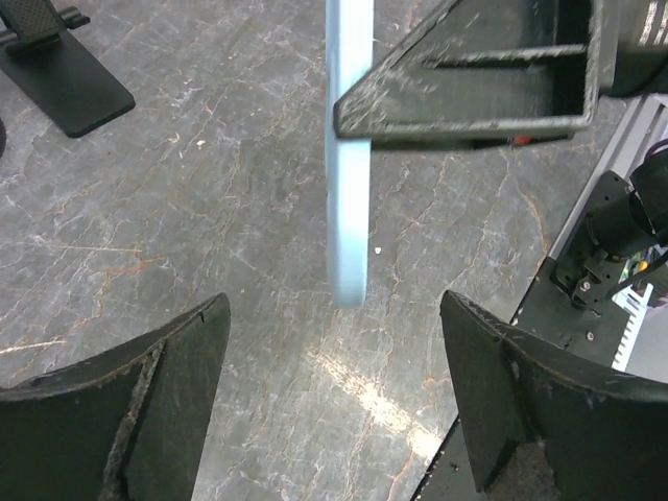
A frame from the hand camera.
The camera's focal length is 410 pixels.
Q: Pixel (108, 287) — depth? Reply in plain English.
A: The camera is 13.0 inches from pixel (108, 287).
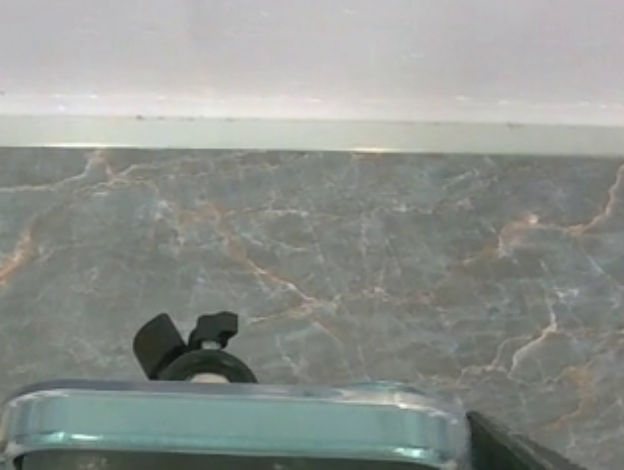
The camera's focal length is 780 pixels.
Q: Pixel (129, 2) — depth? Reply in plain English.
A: The camera is 15.6 inches from pixel (129, 2).
